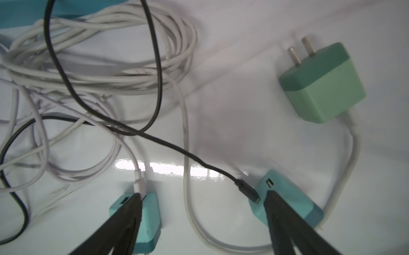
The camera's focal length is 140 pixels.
After a 0.065 m push forward along its pointing axis, is the end effector still shy of the blue charger block @ (285, 185)? (Y/N) Answer: N
Is the blue charger block @ (285, 185) on the gripper's line, within 0.04 m? (Y/N) Answer: N
